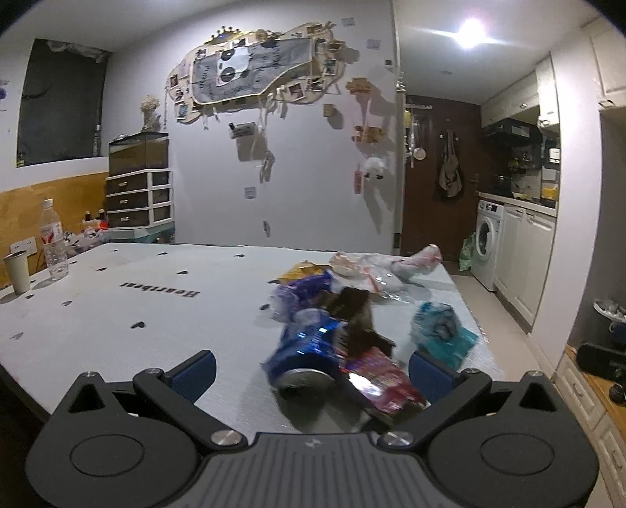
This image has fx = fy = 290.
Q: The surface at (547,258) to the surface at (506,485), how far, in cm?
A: 202.3 cm
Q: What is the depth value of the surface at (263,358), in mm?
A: 341 mm
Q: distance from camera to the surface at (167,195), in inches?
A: 53.8 in
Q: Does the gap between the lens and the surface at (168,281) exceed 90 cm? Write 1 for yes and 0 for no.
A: 0
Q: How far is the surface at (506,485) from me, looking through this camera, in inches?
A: 1.5 in
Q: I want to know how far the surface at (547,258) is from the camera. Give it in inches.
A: 55.8 in
